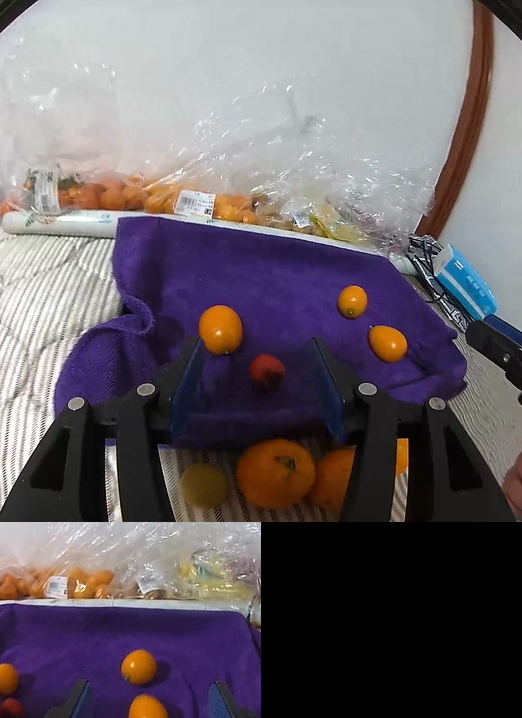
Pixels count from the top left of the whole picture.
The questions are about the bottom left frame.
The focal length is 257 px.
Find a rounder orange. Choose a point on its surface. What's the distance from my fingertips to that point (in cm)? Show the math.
Where the fingertips would meet: pixel (153, 691), depth ~ 12.9 cm
Rounder orange: pixel (138, 666), depth ~ 24.0 cm
Ahead = object depth - fingertip depth = 24.0 - 12.9 = 11.1 cm
Right of the fingertips ~ -1.3 cm
Down from the fingertips ~ 0.7 cm
Distance = sqrt(ahead**2 + right**2 + down**2) = sqrt(11.1**2 + (-1.3)**2 + 0.7**2) = 11.2 cm
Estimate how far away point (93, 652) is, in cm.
30.0
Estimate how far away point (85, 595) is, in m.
0.388
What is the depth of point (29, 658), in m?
0.294
